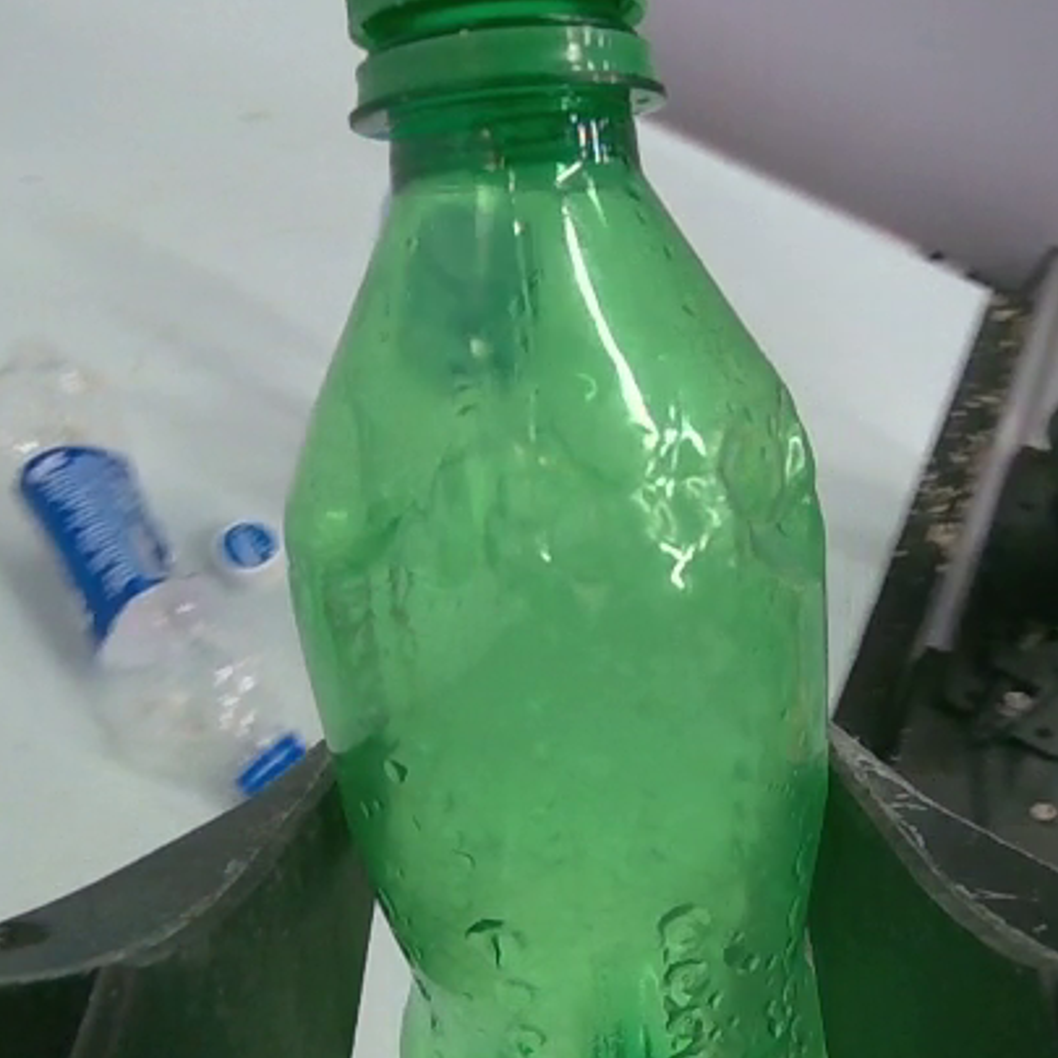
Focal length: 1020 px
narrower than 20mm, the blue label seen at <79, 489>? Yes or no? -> no
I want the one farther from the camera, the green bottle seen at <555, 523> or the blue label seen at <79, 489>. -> blue label
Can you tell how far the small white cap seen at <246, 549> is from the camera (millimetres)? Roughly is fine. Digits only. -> 464
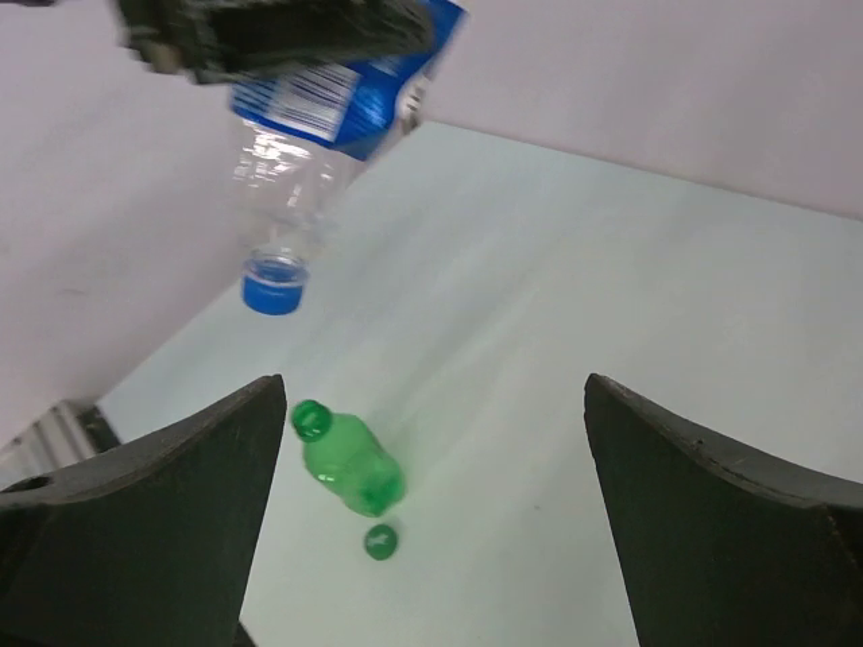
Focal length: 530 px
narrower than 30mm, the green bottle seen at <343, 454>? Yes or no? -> no
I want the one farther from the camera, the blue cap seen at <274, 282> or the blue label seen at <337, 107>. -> blue cap
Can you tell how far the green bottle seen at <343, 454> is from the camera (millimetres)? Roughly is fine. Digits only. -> 428
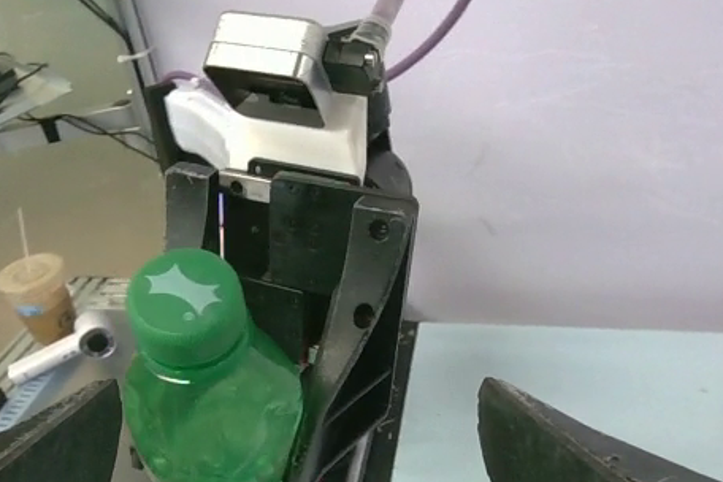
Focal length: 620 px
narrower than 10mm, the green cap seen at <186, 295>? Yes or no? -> no
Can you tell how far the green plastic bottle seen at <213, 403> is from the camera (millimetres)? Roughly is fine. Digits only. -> 184
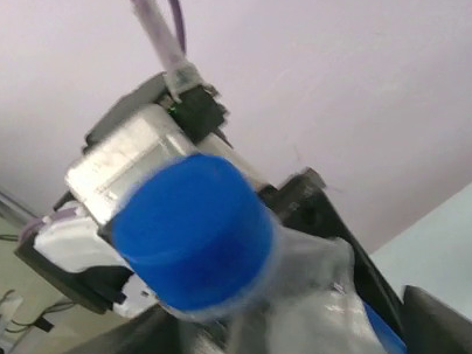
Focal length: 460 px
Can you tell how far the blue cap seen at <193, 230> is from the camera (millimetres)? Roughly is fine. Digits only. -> 90
